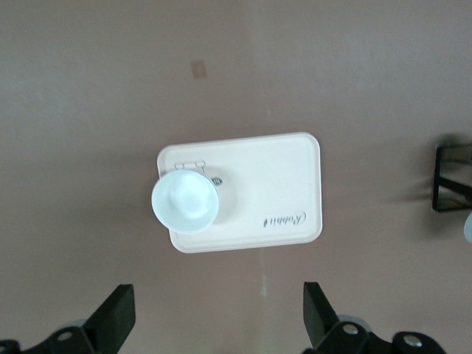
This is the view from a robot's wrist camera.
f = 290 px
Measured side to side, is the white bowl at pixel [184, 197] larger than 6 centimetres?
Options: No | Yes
Yes
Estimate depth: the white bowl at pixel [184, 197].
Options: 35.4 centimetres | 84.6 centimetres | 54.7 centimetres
54.7 centimetres
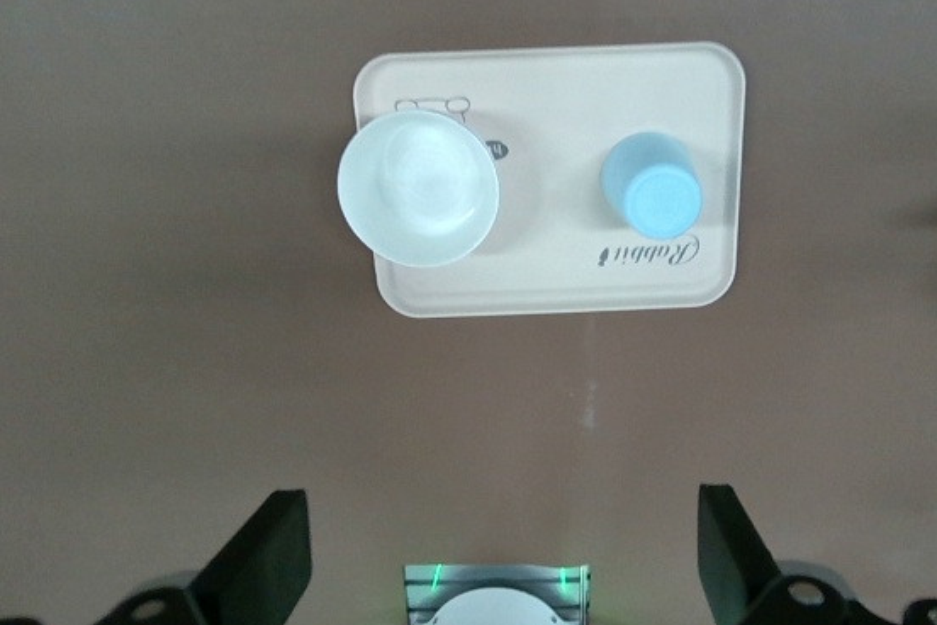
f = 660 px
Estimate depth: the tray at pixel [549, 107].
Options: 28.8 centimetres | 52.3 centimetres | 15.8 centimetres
52.3 centimetres
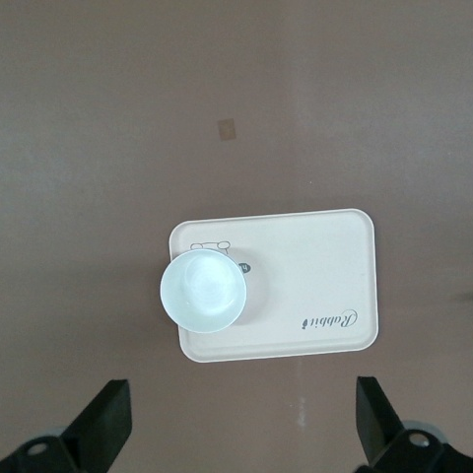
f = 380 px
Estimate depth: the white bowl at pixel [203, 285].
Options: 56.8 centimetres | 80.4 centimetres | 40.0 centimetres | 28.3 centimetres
56.8 centimetres
